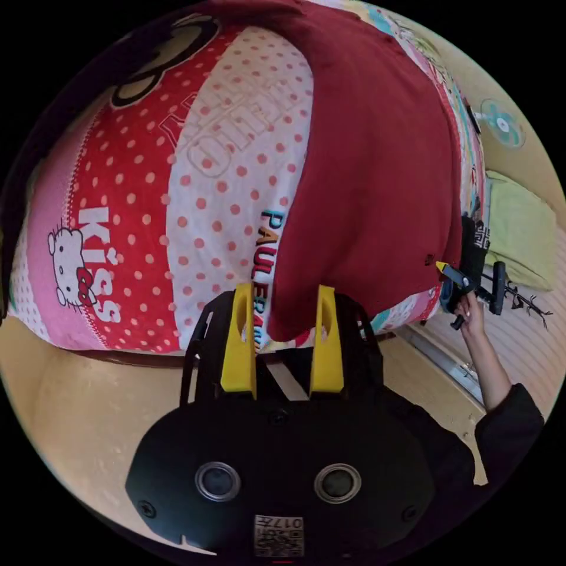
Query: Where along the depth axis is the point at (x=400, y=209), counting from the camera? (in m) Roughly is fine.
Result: 0.18 m
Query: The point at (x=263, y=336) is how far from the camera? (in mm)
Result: 178 mm
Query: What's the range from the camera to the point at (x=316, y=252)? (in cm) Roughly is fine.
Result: 16 cm
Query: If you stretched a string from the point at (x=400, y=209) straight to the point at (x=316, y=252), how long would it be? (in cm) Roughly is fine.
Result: 15 cm
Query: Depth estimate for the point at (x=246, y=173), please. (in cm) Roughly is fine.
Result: 11 cm
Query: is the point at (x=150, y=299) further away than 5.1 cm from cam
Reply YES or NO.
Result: YES
